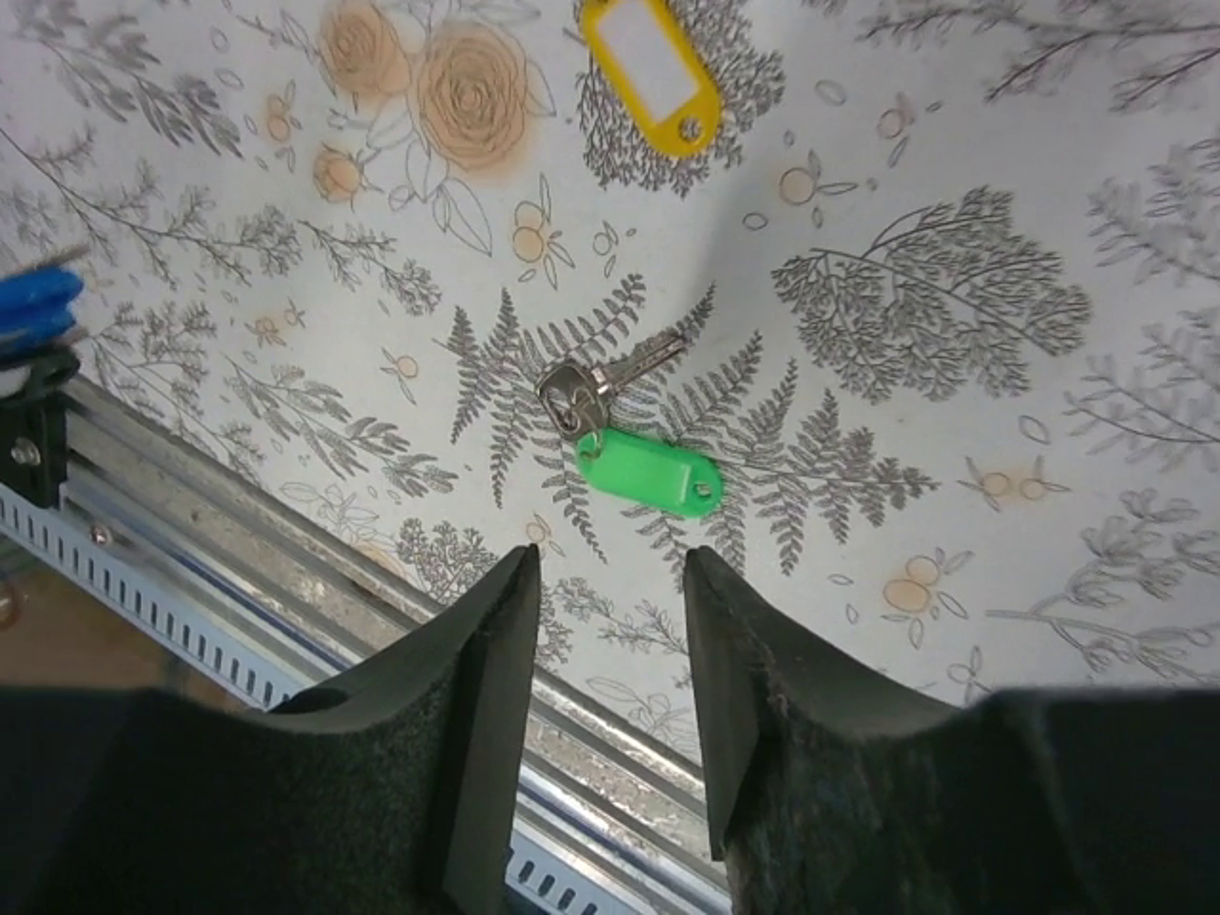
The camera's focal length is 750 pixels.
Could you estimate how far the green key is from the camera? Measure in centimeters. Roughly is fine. 23
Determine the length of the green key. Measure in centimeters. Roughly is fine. 5
